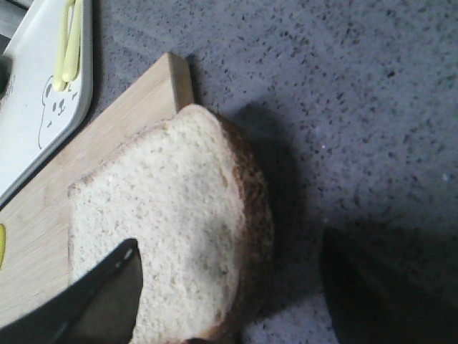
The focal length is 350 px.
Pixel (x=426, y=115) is 0.00 m above the work surface.
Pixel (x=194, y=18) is 0.00 m above the work surface.
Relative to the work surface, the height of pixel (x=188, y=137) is 0.03 m.
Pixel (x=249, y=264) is 0.03 m above the work surface.
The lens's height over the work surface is 0.13 m.
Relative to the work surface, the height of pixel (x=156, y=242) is 0.03 m.
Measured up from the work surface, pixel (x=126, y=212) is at 0.03 m.
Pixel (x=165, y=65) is 0.02 m above the work surface.
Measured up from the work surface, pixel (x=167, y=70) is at 0.02 m.
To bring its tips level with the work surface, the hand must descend 0.04 m.
